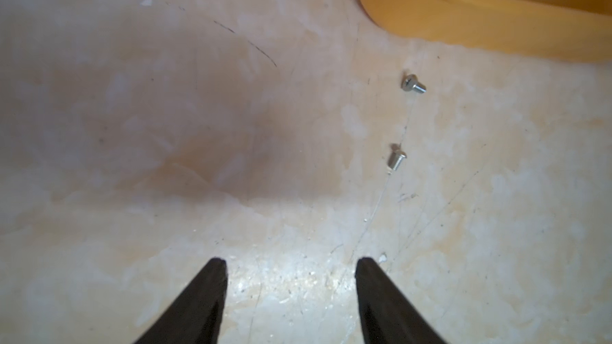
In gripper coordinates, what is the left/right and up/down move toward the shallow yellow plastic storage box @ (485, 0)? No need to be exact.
Right 9 centimetres, then up 9 centimetres

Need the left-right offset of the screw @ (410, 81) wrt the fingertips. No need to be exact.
Right 9 centimetres

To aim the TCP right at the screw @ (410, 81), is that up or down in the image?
Up

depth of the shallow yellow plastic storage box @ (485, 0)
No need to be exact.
10 centimetres

